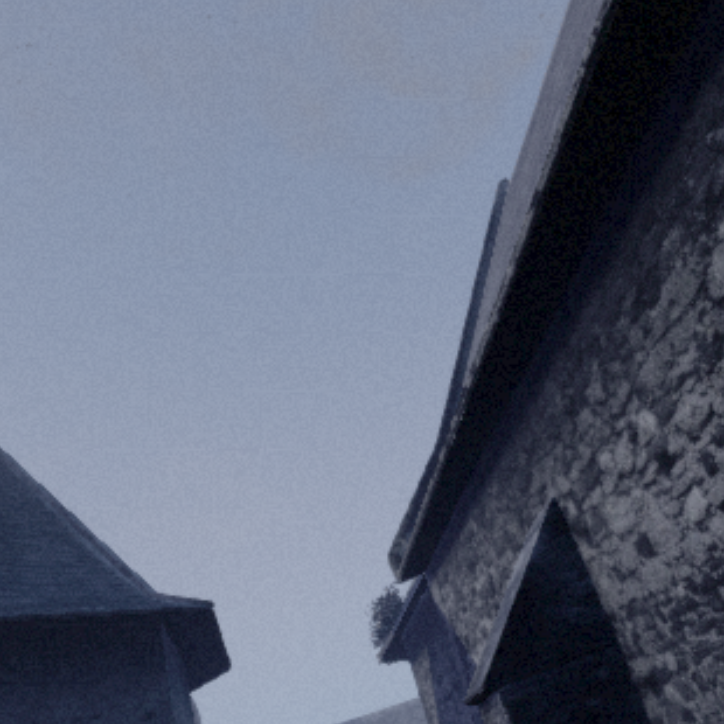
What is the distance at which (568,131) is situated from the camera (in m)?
3.77

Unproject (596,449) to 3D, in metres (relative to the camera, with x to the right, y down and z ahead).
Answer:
(1.64, 0.61, 4.96)

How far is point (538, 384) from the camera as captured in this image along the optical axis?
18.6ft

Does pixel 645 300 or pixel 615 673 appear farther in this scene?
pixel 615 673

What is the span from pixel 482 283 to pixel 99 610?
7.72 meters

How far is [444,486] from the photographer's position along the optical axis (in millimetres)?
7573

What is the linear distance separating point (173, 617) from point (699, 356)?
8254mm

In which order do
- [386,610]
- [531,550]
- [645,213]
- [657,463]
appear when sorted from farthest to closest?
[386,610], [531,550], [657,463], [645,213]

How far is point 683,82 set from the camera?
3.52 metres

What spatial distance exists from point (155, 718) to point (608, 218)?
8052 mm

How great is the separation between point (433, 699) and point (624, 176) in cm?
1221

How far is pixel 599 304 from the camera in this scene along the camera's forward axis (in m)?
4.62

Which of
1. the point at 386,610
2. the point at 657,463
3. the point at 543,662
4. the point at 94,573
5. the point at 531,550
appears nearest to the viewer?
the point at 657,463

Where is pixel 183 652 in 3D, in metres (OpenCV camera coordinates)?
(-2.60, 4.42, 11.64)

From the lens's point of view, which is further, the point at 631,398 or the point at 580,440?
the point at 580,440

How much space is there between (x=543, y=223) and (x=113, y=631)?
774cm

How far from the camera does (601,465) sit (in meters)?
4.93

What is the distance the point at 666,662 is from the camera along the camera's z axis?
454 cm

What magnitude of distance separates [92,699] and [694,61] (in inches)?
349

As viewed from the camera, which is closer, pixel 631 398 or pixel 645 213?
pixel 645 213

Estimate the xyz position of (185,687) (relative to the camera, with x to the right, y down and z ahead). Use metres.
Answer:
(-2.59, 4.98, 11.70)

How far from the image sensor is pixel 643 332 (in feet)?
13.7

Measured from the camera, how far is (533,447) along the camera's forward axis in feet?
19.6
